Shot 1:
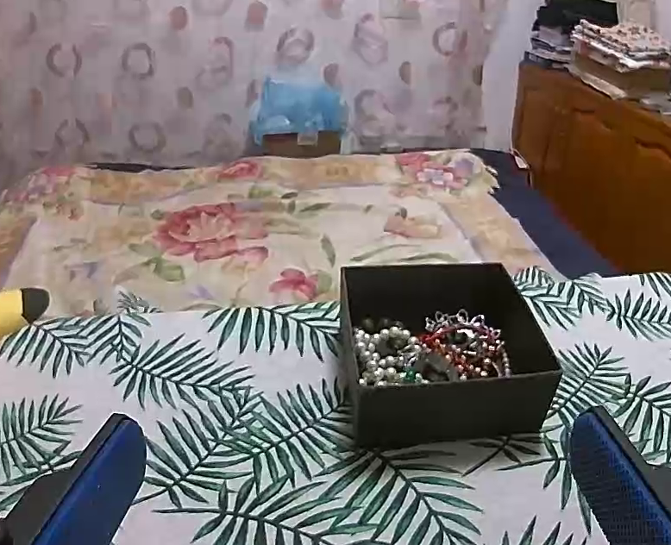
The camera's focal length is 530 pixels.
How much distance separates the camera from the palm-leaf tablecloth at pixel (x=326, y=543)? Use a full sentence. From the lens, the palm-leaf tablecloth at pixel (x=326, y=543) is about 0.9 feet away.
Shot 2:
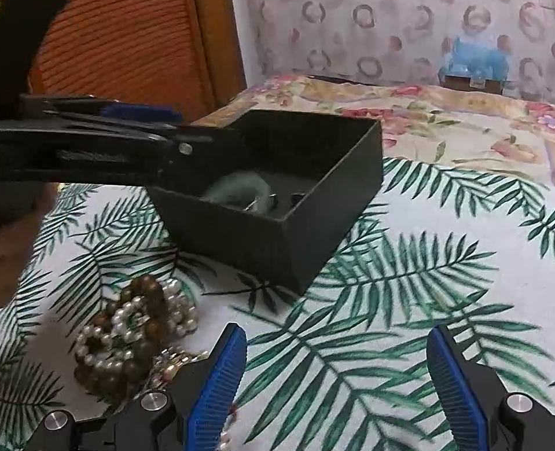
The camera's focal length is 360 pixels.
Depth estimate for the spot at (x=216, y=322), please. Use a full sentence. From the viewpoint of this photo, the spot at (x=216, y=322) is 0.7 feet away.
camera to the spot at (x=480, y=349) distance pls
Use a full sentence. The photo places the spot at (x=480, y=349) at a depth of 0.5 feet.
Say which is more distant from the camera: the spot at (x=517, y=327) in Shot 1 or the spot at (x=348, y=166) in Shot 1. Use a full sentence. Out of the spot at (x=517, y=327) in Shot 1 and the spot at (x=348, y=166) in Shot 1, the one further from the camera is the spot at (x=348, y=166) in Shot 1.
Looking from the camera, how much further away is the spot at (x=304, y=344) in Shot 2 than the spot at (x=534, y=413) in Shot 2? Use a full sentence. Seen from the camera, the spot at (x=304, y=344) in Shot 2 lies further off than the spot at (x=534, y=413) in Shot 2 by about 0.4 feet.
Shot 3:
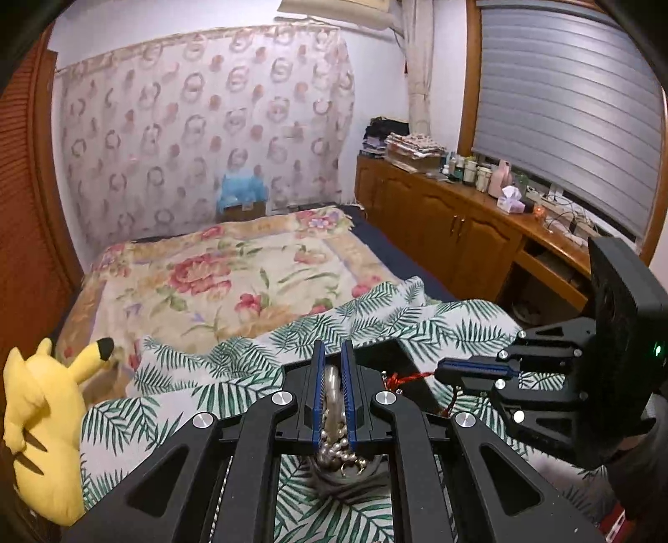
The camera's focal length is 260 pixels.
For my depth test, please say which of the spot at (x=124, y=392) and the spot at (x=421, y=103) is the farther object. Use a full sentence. Of the spot at (x=124, y=392) and the spot at (x=421, y=103), the one with the larger depth is the spot at (x=421, y=103).
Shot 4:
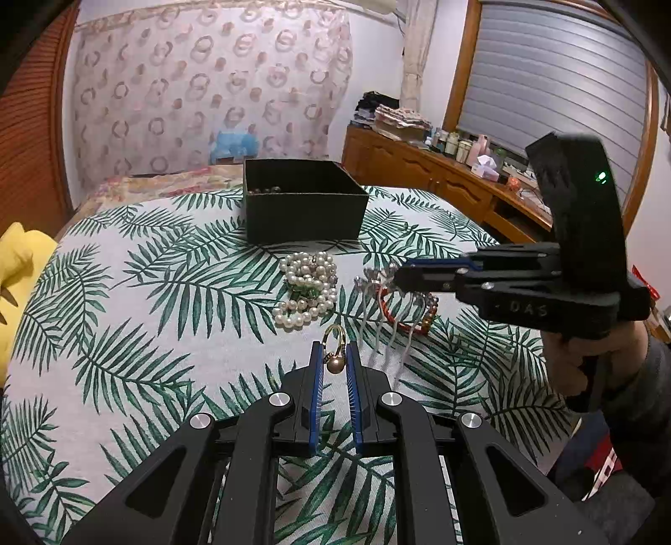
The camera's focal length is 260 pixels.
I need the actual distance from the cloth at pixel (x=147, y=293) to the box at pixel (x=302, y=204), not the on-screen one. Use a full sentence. Taking depth into account, the cloth at pixel (x=147, y=293) and the box at pixel (x=302, y=204) are 0.6 feet apart.
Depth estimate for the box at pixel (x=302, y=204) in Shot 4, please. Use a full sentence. The range from the camera to the box at pixel (x=302, y=204) in Shot 4 is 0.8 feet.
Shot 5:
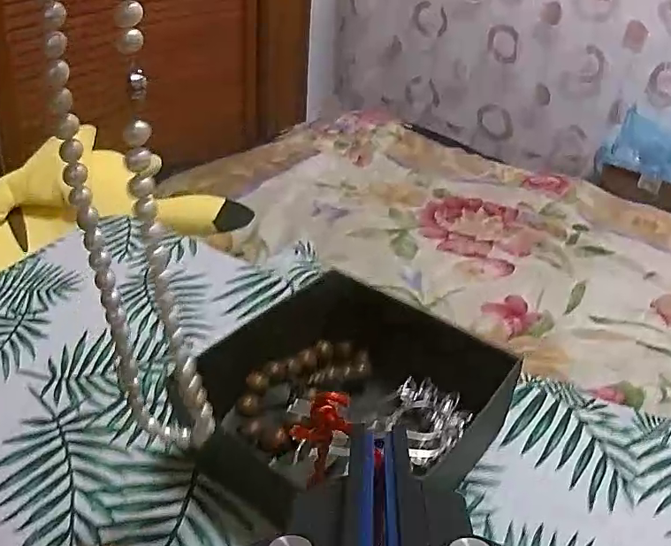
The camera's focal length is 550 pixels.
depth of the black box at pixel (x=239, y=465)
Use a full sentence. The black box at pixel (x=239, y=465) has a depth from the camera of 0.8 feet.
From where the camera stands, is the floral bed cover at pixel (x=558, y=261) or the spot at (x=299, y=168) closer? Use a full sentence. In the depth comparison of the floral bed cover at pixel (x=558, y=261) and the spot at (x=299, y=168), the closer one is the floral bed cover at pixel (x=558, y=261).
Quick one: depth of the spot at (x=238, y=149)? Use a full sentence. The spot at (x=238, y=149) sits 4.8 feet from the camera.
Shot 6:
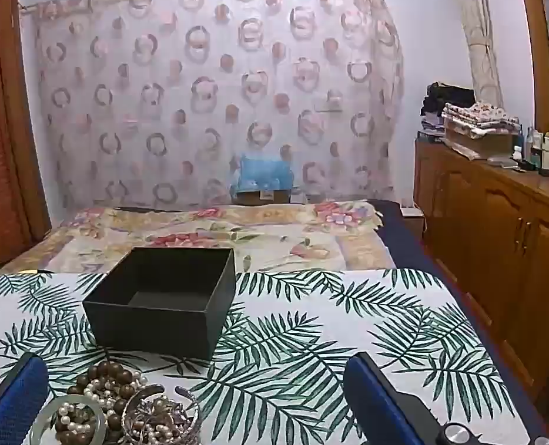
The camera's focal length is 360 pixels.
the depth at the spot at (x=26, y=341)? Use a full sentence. The spot at (x=26, y=341) has a depth from the camera of 1.1 feet.
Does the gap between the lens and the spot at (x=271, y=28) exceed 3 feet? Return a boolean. true
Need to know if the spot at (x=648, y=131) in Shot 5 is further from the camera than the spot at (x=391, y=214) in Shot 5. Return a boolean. true
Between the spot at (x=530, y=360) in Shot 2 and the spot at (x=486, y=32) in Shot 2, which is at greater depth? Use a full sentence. In terms of distance to the camera, between the spot at (x=530, y=360) in Shot 2 and the spot at (x=486, y=32) in Shot 2 the larger belongs to the spot at (x=486, y=32) in Shot 2.
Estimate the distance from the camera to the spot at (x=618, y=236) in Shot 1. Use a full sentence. From where the picture was taken, the spot at (x=618, y=236) in Shot 1 is about 5.5 feet away.
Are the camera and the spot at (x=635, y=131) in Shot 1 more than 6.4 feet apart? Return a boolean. false
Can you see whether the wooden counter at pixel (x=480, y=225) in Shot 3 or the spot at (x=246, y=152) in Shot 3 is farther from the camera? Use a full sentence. Out of the wooden counter at pixel (x=480, y=225) in Shot 3 and the spot at (x=246, y=152) in Shot 3, the one further from the camera is the spot at (x=246, y=152) in Shot 3.
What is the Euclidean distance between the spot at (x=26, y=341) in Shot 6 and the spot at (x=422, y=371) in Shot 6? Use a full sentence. The 3D distance between the spot at (x=26, y=341) in Shot 6 and the spot at (x=422, y=371) in Shot 6 comes to 1.4 feet.
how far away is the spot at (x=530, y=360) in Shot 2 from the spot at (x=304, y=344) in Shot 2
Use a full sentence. The Euclidean distance from the spot at (x=304, y=344) in Shot 2 to the spot at (x=530, y=360) in Shot 2 measures 0.4 feet.
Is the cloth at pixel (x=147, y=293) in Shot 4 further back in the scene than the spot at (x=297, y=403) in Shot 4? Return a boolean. true
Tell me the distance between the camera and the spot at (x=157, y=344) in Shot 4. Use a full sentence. The spot at (x=157, y=344) in Shot 4 lies at roughly 0.5 feet from the camera.
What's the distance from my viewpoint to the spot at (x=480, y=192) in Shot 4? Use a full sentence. From where the picture was taken, the spot at (x=480, y=192) in Shot 4 is about 3.7 feet away.
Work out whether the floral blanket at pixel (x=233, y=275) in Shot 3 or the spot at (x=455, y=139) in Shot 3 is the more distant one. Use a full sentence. Between the floral blanket at pixel (x=233, y=275) in Shot 3 and the spot at (x=455, y=139) in Shot 3, the more distant from the lens is the spot at (x=455, y=139) in Shot 3.
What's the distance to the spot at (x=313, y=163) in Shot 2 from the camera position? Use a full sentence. The spot at (x=313, y=163) in Shot 2 appears at a camera distance of 1.0 feet.
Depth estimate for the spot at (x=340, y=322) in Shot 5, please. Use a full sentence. The estimated depth of the spot at (x=340, y=322) in Shot 5 from the camera is 1.1 feet.
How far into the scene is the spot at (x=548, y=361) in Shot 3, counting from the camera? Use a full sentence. The distance between the lens and the spot at (x=548, y=361) in Shot 3 is 0.4 feet.
